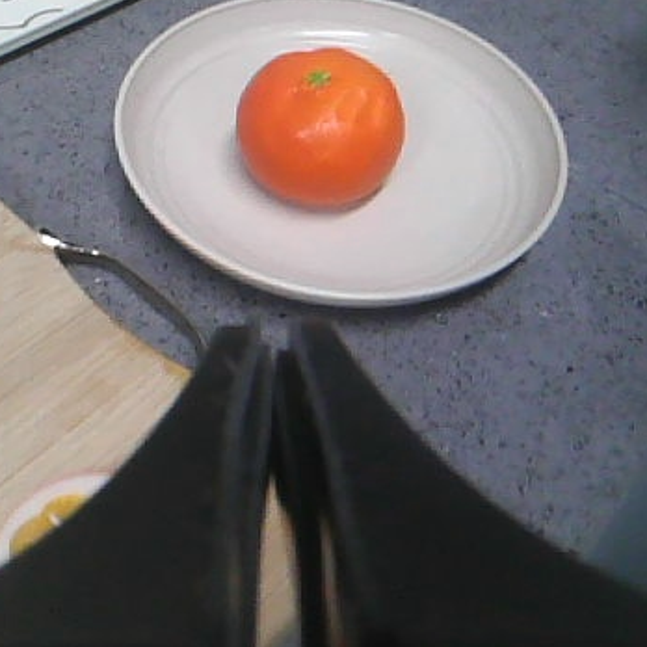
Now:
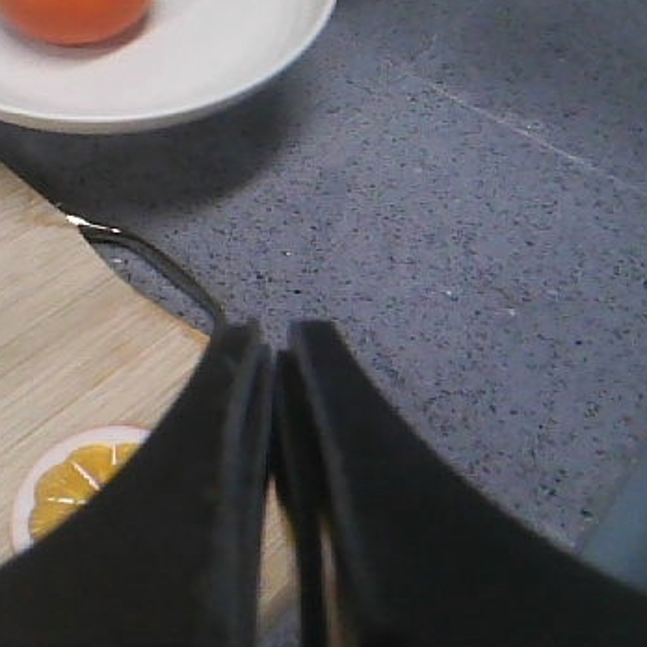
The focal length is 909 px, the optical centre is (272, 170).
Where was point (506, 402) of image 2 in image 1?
[495, 435]
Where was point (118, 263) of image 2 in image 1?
[97, 284]
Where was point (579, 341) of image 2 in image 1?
[570, 367]
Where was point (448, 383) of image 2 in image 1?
[437, 415]
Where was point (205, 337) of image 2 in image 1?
[186, 372]
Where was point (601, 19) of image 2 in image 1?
[600, 8]
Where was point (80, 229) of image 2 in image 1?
[57, 252]
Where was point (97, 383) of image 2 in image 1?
[75, 426]
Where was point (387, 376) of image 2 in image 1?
hidden
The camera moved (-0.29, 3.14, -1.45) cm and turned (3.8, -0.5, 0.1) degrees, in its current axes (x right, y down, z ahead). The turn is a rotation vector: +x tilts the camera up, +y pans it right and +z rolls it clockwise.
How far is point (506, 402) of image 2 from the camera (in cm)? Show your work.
Same point in image 1: (495, 435)
Lens distortion: small
Without the rotation = (495, 435) rotated by (-3.8, 0.5, -0.1) degrees = (509, 502)
Shift in y = 502 - 402 = 100 px
Pixels from centre = 502 - 170 = 332 px
Depth = (focal length × move down - pixels from centre × move ahead) / shift = (909 × 3.14 - 332 × (-1.45)) / 100 = (2854.26 - (-481.4)) / 100 = 3335.66 / 100 = 33.4 cm
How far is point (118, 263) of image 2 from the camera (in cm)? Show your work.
Same point in image 1: (97, 284)
Lens distortion: small
Without the rotation = (97, 284) rotated by (-3.8, 0.5, -0.1) degrees = (104, 346)
Shift in y = 346 - 263 = 83 px
Pixels from centre = 346 - 170 = 176 px
Depth = (focal length × move down - pixels from centre × move ahead) / shift = (909 × 3.14 - 176 × (-1.45)) / 83 = (2854.26 - (-255.2)) / 83 = 3109.46 / 83 = 37.5 cm
